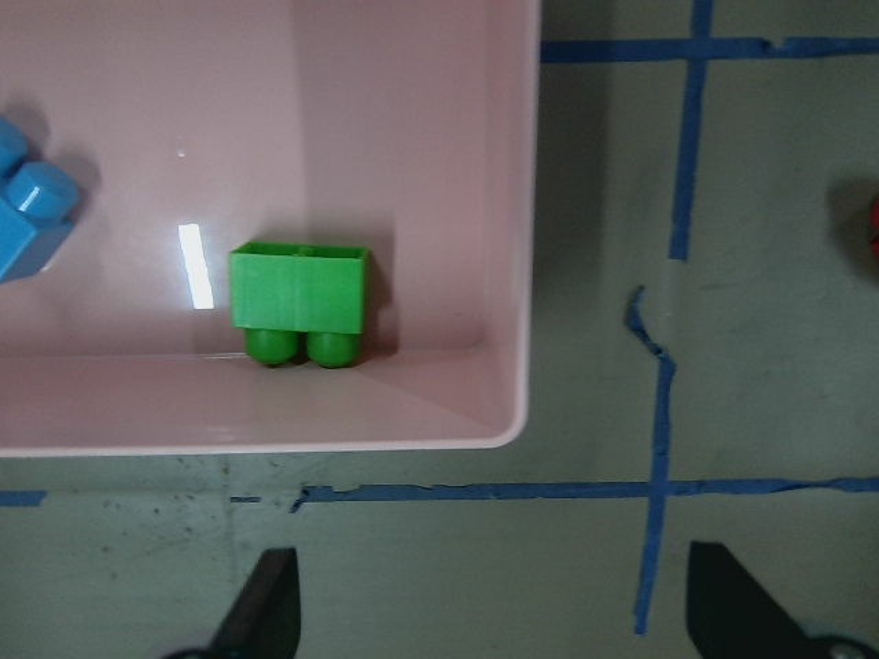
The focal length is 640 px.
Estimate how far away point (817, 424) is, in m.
0.369
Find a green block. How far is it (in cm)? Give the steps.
Pixel: (306, 288)
Edges: (232, 301), (364, 308)
Span in the image = sqrt((364 - 232)^2 + (308 - 301)^2) = 132 px
Physical span ≈ 6.4 cm
Depth = focal length * physical span / span in the image = 640 * 6.4 / 132 = 31.0 cm
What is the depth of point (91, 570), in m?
0.395
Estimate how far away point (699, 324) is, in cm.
35.2
